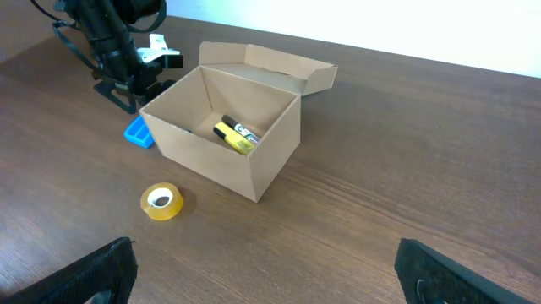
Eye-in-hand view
What does the yellow tape roll seen at (164, 189) measure across? A rough figure will do.
approx. 5 centimeters

Please determine how far apart the yellow highlighter seen at (233, 138) and the yellow tape roll seen at (164, 189) are. A rough figure will do.
approx. 14 centimeters

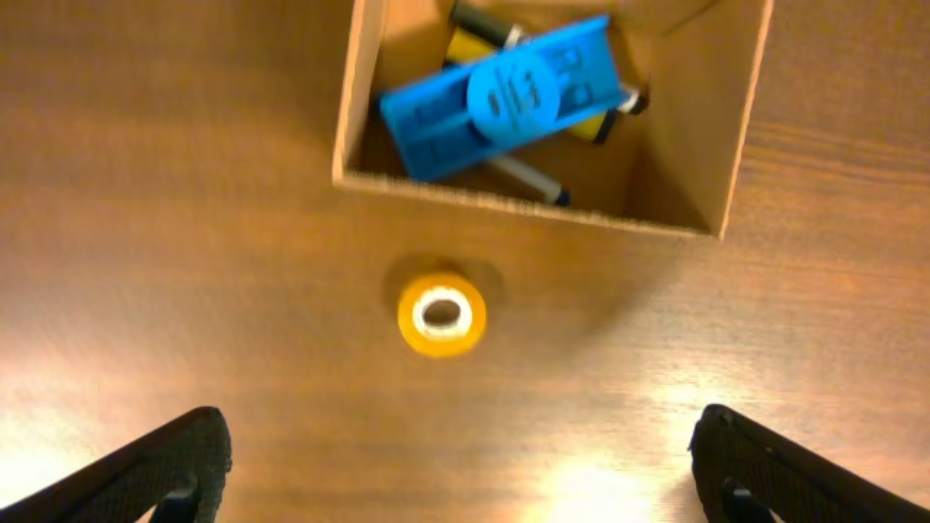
What does the blue whiteboard duster seen at (504, 100) measure across? A rough figure will do.
approx. 5 centimeters

Please determine how far apart the yellow tape roll seen at (441, 340) and the blue whiteboard duster seen at (504, 100) are. A rough figure will do.
approx. 15 centimeters

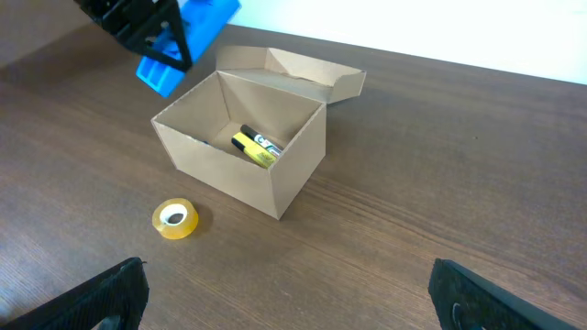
Please determine how far apart the yellow tape roll seen at (176, 214) and the yellow highlighter seen at (253, 150) are. A rough figure will do.
approx. 15 centimeters

